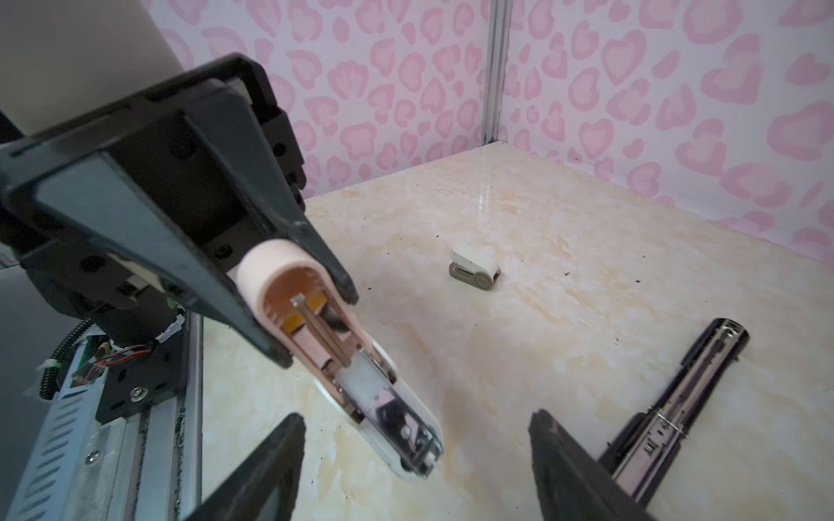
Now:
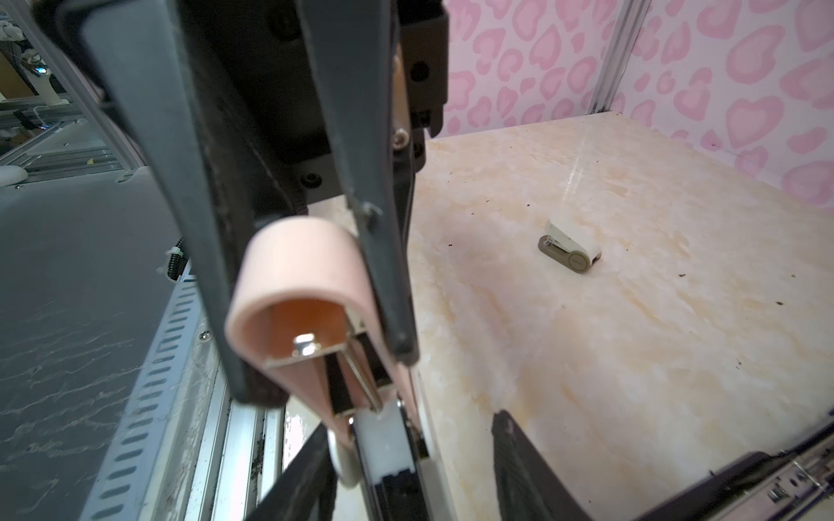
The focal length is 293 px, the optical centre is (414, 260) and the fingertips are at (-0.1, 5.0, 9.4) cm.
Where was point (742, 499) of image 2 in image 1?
[625, 461]
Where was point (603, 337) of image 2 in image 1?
[512, 345]
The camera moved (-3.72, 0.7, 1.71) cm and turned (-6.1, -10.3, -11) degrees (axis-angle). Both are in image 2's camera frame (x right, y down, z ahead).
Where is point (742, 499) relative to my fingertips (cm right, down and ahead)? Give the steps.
Match in image 1: (625, 461)
Lens distortion: small
Corrected for the turn = (625, 461) rotated by (6.1, 10.3, 11) degrees = (650, 486)
Disparity in x = 650 - 742 = -92 px
Pixels from centre = 650 - 414 = 236 px
Depth = (focal length * move right - pixels from centre * move ahead) / disparity = (293 * (-3.72) - 236 * 1.71) / (-92) = (-1089.96 - 403.56) / (-92) = -1493.52 / (-92) = 16.2 cm
Right of the camera ≈ 18.2 cm
Down from the camera ≈ 12.5 cm
Offset = (right, down, depth) - fingertips = (18.2, 12.5, 16.2) - (-0.1, 5.0, 9.4) = (18.3, 7.5, 6.8) cm
Between the fingers? no
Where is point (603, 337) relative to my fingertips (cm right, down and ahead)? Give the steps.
Match in image 1: (512, 345)
Lens distortion: small
Corrected for the turn = (512, 345) rotated by (6.1, 10.3, 11) degrees = (554, 340)
Disparity in x = 554 - 603 = -49 px
Pixels from centre = 554 - 414 = 140 px
Depth = (focal length * move right - pixels from centre * move ahead) / disparity = (293 * (-3.72) - 140 * 1.71) / (-49) = (-1089.96 - 239.4) / (-49) = -1329.36 / (-49) = 27.1 cm
Right of the camera ≈ 17.5 cm
Down from the camera ≈ 6.7 cm
Offset = (right, down, depth) - fingertips = (17.5, 6.7, 27.1) - (-0.1, 5.0, 9.4) = (17.6, 1.7, 17.7) cm
Between the fingers? no
